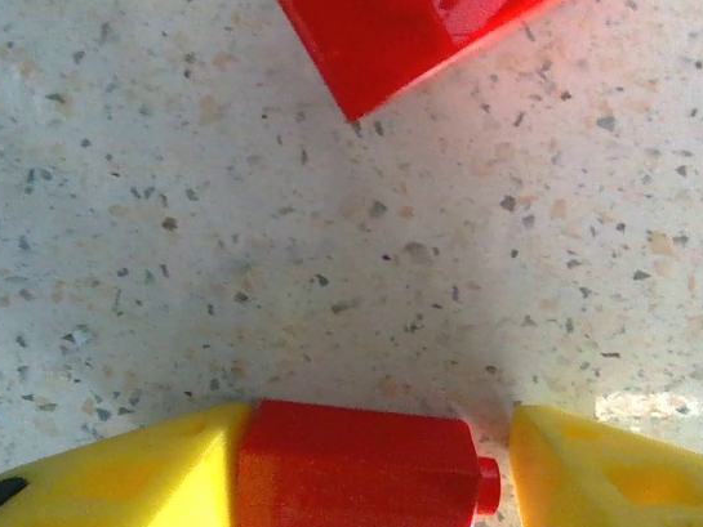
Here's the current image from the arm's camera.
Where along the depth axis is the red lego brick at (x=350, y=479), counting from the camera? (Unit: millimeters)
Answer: Depth: 79 mm.
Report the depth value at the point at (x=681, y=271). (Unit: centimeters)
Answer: 8.2 cm.
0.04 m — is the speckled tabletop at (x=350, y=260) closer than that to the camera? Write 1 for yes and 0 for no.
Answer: 0
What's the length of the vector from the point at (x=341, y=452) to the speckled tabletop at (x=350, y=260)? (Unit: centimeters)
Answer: The distance is about 3.1 cm.
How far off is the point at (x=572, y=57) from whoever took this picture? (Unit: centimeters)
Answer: I'd estimate 7.5 cm.
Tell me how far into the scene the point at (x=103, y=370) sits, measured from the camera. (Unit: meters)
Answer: It's roughly 0.095 m from the lens.
